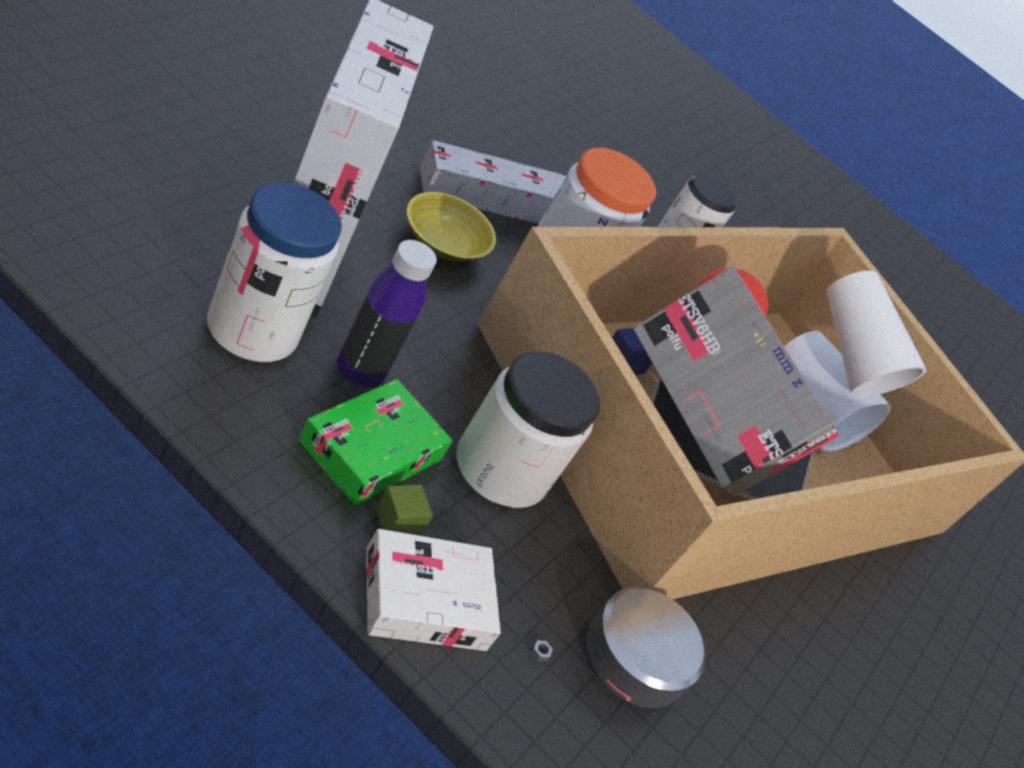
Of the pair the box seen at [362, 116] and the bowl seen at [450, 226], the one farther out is the bowl.
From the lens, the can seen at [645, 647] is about 84.2 cm away.
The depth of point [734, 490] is 94.5 cm.
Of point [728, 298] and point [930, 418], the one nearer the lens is point [728, 298].
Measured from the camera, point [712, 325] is 96.8 cm away.
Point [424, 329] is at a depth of 102.3 cm.
